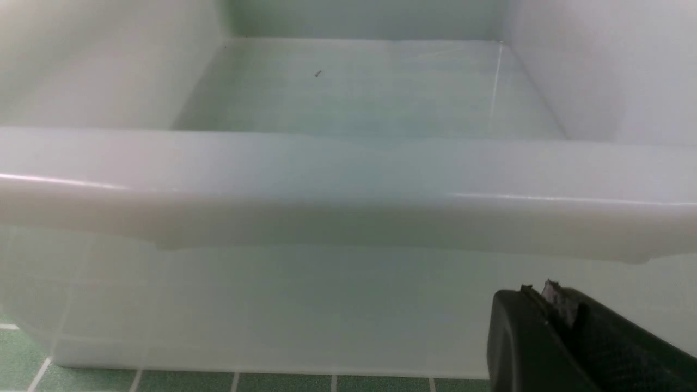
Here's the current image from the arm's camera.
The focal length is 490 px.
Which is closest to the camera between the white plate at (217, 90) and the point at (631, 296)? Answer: not visible
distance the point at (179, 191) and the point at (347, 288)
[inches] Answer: 2.8 inches
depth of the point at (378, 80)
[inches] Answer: 20.5 inches
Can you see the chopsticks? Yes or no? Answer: no
